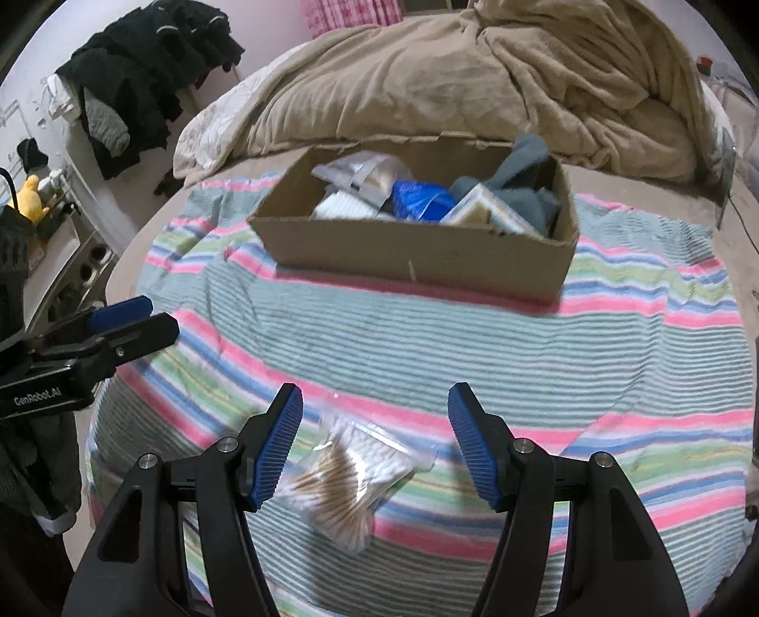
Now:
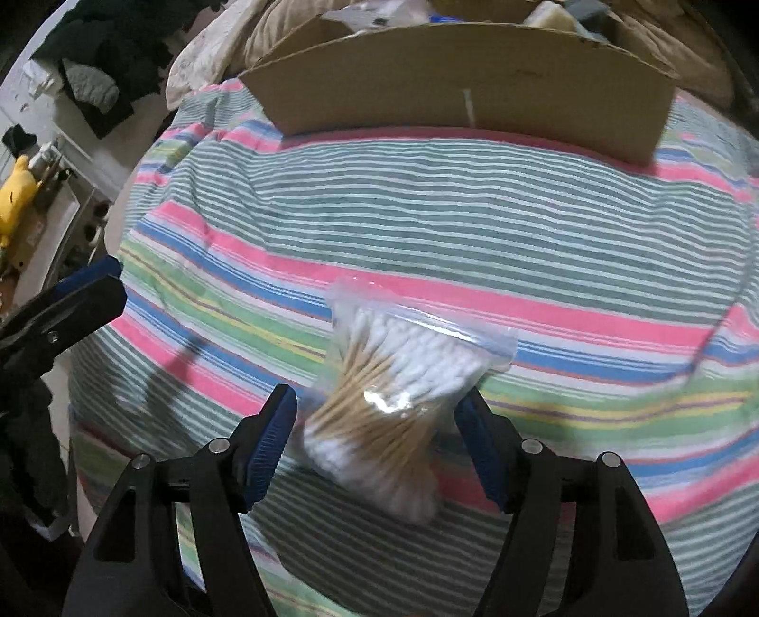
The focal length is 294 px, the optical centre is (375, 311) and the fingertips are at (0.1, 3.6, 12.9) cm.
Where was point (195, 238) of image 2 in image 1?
[211, 345]
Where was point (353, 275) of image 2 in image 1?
[323, 392]
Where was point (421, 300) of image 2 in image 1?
[366, 416]
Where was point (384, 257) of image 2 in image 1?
[344, 383]
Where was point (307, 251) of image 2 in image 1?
[293, 370]
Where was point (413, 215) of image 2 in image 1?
[363, 357]
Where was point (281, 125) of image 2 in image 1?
[276, 257]
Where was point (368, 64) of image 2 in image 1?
[341, 235]
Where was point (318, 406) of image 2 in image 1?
[299, 474]
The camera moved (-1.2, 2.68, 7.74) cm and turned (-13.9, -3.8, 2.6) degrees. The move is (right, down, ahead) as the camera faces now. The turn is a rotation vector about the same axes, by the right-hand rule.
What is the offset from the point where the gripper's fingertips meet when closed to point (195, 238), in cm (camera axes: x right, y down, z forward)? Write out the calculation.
In image 1: (211, 345)
Lens distortion: too large to triangulate
Depth by eye ≈ 15.8 cm
Right of the camera ≈ -11.5 cm
Down from the camera ≈ -4.6 cm
From the fingertips = (right, down, depth) − fingertips = (-11.5, -4.6, 15.8) − (0.1, 3.6, 12.9) = (-11.6, -8.2, 2.9) cm
Is that point where the fingertips would close? no
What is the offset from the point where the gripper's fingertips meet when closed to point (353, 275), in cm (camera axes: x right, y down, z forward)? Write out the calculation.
In image 1: (323, 392)
Lens distortion: too large to triangulate
Depth by eye ≈ 14.1 cm
Right of the camera = (x − centre x) × depth ÷ focal length = (353 − 375) × 14.1 ÷ 294 = -1.1 cm
Down from the camera = (y − centre y) × depth ÷ focal length = (275 − 311) × 14.1 ÷ 294 = -1.7 cm
From the fingertips = (right, down, depth) − fingertips = (-1.1, -1.7, 14.1) − (0.1, 3.6, 12.9) = (-1.2, -5.3, 1.2) cm
Is that point where the fingertips would close? no
